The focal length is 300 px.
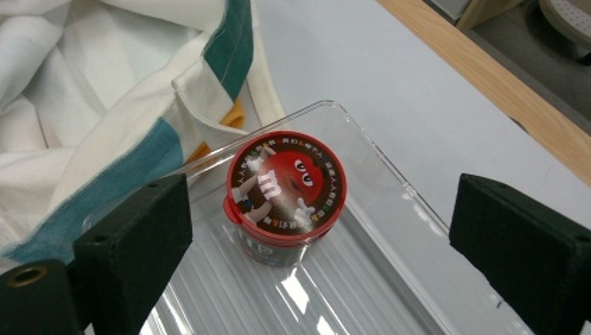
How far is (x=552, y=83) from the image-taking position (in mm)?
1264

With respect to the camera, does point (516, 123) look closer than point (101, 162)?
No

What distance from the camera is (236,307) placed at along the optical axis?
0.199 meters

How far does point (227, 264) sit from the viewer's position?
212mm

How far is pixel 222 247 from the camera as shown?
0.217 m

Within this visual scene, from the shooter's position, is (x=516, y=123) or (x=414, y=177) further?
(x=516, y=123)

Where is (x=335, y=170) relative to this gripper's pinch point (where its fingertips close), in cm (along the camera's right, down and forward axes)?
(1.3, -0.4, 5.3)

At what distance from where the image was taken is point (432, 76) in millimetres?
328

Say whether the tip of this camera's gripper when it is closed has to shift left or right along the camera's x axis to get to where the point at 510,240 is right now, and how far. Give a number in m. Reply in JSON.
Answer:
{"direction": "right", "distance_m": 0.044}

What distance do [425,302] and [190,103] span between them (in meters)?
0.205

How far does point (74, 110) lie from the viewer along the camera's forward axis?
9.54 inches

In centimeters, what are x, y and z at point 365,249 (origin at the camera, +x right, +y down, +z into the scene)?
(5.3, 6.2, 22.8)

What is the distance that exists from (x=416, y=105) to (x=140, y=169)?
25.8 centimetres

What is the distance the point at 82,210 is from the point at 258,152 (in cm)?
9.0

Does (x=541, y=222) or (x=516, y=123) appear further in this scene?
(x=516, y=123)

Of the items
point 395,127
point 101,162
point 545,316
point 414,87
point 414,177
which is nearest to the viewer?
point 545,316

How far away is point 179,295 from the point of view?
0.654ft

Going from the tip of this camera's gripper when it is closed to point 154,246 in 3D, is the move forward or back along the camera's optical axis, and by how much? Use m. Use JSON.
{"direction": "back", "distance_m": 0.040}

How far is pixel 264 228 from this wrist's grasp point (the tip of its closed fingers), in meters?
0.049

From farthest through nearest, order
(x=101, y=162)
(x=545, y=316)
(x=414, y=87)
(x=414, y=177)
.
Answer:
(x=414, y=87) > (x=414, y=177) > (x=101, y=162) > (x=545, y=316)

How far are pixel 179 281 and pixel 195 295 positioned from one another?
0.049 feet

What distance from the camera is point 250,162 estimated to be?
163mm

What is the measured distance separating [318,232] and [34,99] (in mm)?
266

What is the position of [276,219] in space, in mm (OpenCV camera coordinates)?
(-9, 26, 150)

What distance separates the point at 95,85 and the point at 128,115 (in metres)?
0.113

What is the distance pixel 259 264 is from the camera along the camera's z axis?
0.704 feet

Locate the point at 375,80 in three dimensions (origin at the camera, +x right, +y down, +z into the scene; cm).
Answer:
(8.4, -9.0, 31.5)
